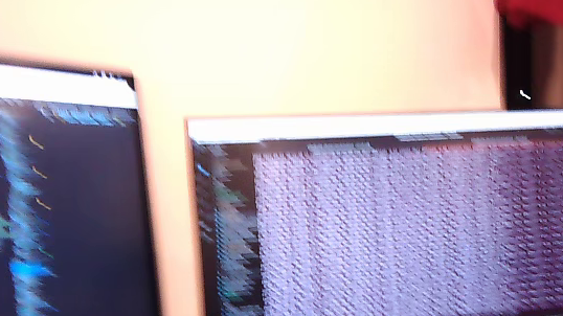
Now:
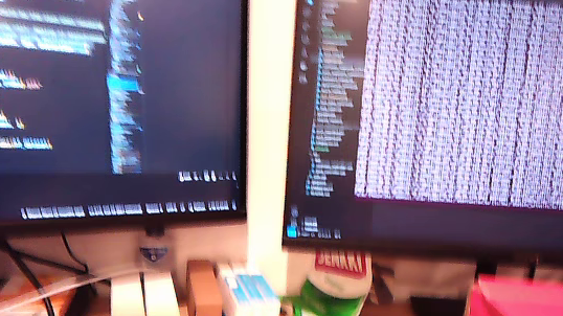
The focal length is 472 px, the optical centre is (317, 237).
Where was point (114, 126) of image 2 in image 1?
[28, 312]
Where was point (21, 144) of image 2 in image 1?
out of view
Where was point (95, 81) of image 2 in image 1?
[2, 274]
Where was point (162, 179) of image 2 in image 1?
out of view
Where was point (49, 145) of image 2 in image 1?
out of view
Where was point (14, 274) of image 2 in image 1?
out of view
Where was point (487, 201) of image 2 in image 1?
out of view
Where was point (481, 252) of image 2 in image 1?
out of view
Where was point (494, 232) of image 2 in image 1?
out of view
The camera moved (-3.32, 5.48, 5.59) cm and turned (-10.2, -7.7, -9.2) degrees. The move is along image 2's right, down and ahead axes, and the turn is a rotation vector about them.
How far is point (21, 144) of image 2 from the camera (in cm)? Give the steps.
In image 1: out of view, so can't triangulate
Depth ≈ 45.0 cm
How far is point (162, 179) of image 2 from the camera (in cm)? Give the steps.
In image 1: out of view, so can't triangulate
Depth ≈ 52.9 cm
